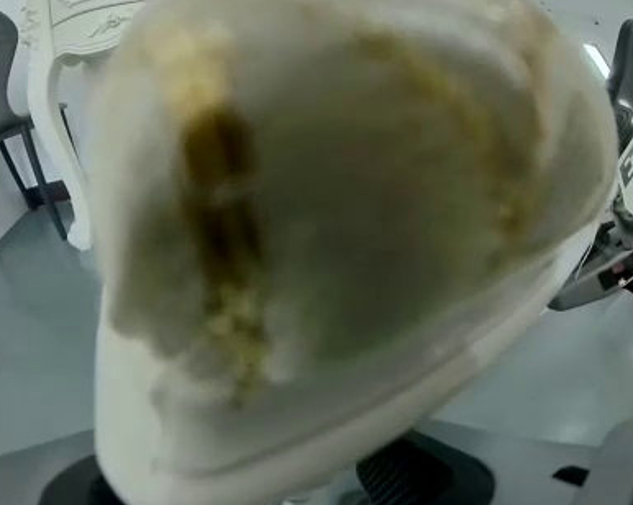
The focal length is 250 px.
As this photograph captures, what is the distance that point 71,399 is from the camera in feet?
0.863

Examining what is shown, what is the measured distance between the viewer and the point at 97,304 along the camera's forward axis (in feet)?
1.433

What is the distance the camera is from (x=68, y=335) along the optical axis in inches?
13.96

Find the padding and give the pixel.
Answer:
(346, 194)

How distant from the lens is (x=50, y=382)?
0.877ft

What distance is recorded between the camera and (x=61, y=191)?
773 millimetres

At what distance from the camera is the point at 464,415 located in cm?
40.3

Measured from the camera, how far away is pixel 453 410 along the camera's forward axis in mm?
408

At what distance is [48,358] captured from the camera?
0.990 ft
